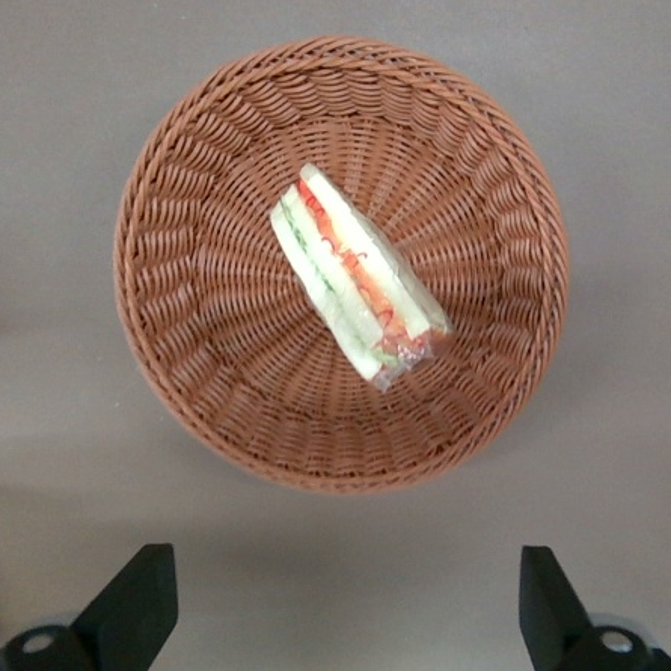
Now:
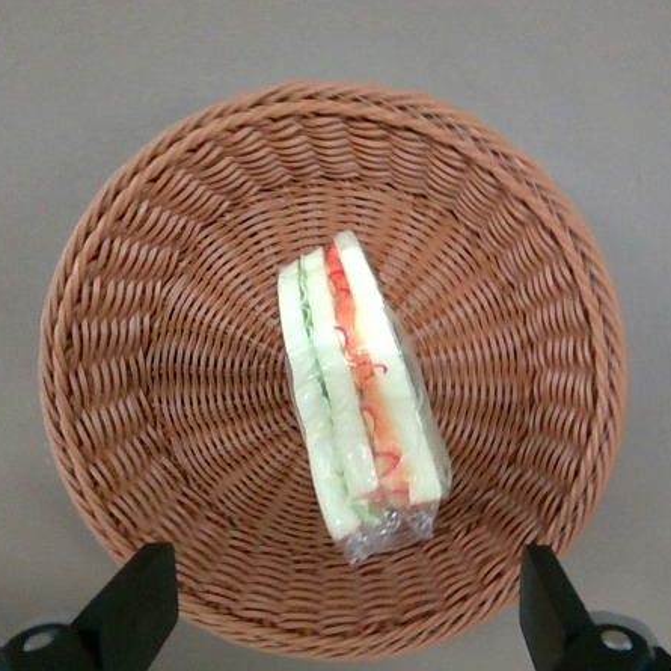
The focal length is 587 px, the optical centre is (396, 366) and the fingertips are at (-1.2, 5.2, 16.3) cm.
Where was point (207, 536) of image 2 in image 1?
[293, 430]
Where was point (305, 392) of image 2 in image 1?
[316, 292]
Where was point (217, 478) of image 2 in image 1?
[285, 387]
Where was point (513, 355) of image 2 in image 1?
[470, 213]
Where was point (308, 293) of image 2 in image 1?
[295, 222]
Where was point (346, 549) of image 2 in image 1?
[378, 384]
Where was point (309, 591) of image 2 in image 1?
[381, 444]
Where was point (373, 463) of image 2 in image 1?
[376, 321]
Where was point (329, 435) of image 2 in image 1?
[340, 313]
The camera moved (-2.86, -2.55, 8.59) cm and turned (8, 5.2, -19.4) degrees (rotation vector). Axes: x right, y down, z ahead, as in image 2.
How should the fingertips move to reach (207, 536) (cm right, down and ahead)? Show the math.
Same point in image 1: (293, 430)
Lens distortion: small
Corrected for the turn = (293, 430) rotated by (-8, -5.2, 19.4) degrees = (205, 466)
Disparity in y = 466 - 536 = -70 px
Pixels from centre = 466 - 366 = 100 px
Depth = (focal length · move down - pixels from centre · move ahead) / disparity = (587 · (-2.55) - 100 · 8.59) / (-70) = (-1496.85 - 859) / (-70) = -2355.85 / (-70) = 33.7 cm
Right of the camera = (x - centre x) · depth / focal length = (207 - 396) · 33.7 / 587 = -10.9 cm
Down from the camera = (y - centre y) · depth / focal length = (536 - 366) · 33.7 / 587 = 9.8 cm
Offset = (right, down, depth) - fingertips = (-10.9, 9.8, 33.7) - (-1.2, 5.2, 16.3) = (-9.7, 4.6, 17.4) cm
Would closing now pinch that exact spot? no
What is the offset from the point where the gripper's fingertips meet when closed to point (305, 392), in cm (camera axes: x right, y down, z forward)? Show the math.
Same point in image 1: (316, 292)
Lens distortion: small
Corrected for the turn = (316, 292) rotated by (-8, -5.2, 19.4) degrees = (279, 341)
Disparity in y = 341 - 392 = -51 px
Pixels from centre = 341 - 366 = -25 px
Depth = (focal length · move down - pixels from centre · move ahead) / disparity = (587 · (-2.55) - (-25) · 8.59) / (-51) = (-1496.85 - (-214.75)) / (-51) = -1282.1 / (-51) = 25.1 cm
Right of the camera = (x - centre x) · depth / focal length = (305 - 396) · 25.1 / 587 = -3.9 cm
Down from the camera = (y - centre y) · depth / focal length = (392 - 366) · 25.1 / 587 = 1.1 cm
Offset = (right, down, depth) - fingertips = (-3.9, 1.1, 25.1) - (-1.2, 5.2, 16.3) = (-2.7, -4.1, 8.8) cm
Would closing now pinch that exact spot? no
